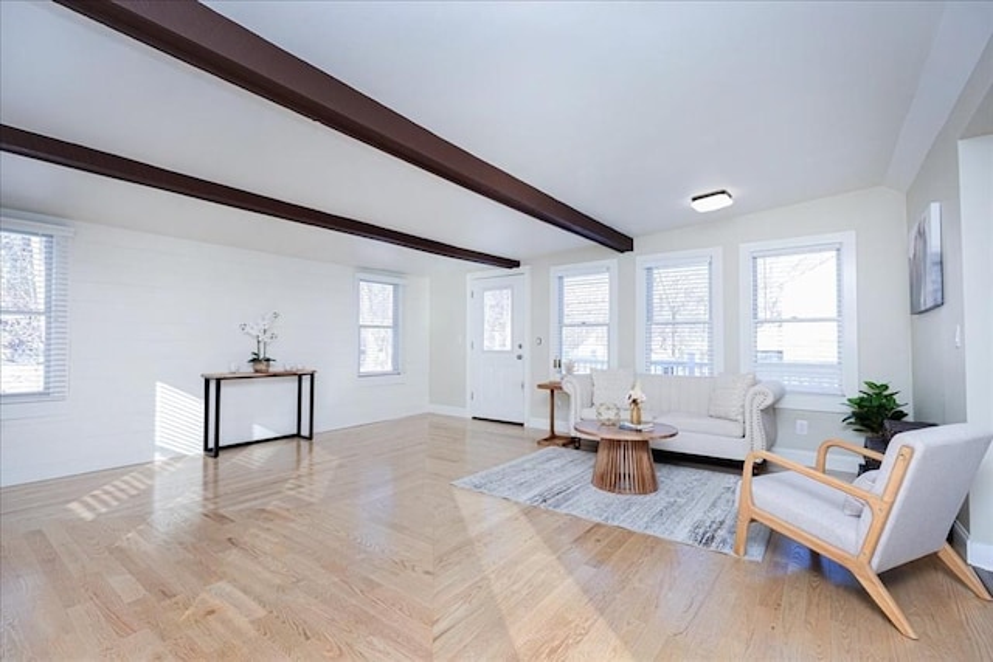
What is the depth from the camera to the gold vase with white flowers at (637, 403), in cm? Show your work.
Edge pixels: (636, 382), (636, 425)
True span parallel to the image plane ≈ 34.3 cm
Apparent span = 425 - 382 = 43 px
Focal length ≈ 460 px
Distance from the camera = focal length × true span / apparent span = 460 × 34.3 / 43 = 366.9 cm
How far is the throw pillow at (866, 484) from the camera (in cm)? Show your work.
Edge pixels: (870, 470), (849, 515)
True span parallel to the image plane ≈ 23.4 cm
Apparent span = √((870 - 849)² + (515 - 470)²) = 50 px
Distance from the camera = focal length × true span / apparent span = 460 × 23.4 / 50 = 215.3 cm
